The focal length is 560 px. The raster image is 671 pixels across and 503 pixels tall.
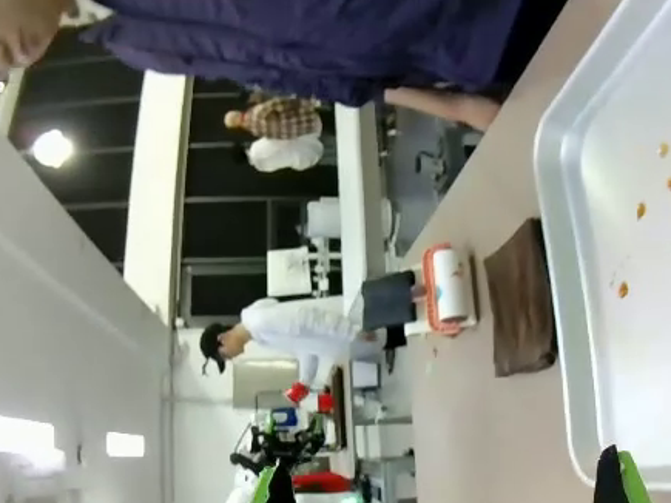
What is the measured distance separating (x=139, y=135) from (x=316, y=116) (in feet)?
7.28

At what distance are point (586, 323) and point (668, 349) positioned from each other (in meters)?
0.12

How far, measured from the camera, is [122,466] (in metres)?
4.17

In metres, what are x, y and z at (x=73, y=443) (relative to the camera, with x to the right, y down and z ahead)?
(-1.716, 1.218, 3.245)

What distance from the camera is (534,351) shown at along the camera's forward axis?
58.1cm

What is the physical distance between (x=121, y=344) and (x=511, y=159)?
14.583 feet

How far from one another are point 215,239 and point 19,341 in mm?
3855

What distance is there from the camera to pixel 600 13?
1.478 feet

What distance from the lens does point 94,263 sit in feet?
13.18

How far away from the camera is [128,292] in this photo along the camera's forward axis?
479.8 cm

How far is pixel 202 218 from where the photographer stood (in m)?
6.48

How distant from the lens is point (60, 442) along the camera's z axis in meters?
3.08

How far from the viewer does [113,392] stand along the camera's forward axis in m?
4.17

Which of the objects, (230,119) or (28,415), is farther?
(230,119)

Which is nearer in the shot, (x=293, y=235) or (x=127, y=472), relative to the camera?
(x=127, y=472)

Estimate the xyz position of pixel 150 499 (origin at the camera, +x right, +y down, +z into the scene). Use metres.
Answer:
(-1.760, 2.306, 4.760)

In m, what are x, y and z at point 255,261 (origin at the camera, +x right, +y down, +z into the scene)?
(-0.939, 0.109, 6.557)

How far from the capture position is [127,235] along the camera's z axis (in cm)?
590.2

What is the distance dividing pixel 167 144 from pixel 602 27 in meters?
6.22

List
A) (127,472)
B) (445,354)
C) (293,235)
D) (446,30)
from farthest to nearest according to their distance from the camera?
(293,235)
(127,472)
(445,354)
(446,30)

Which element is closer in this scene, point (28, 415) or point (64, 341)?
point (28, 415)

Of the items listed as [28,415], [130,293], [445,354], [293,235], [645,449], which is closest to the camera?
[645,449]

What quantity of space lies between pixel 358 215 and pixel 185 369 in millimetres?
4470
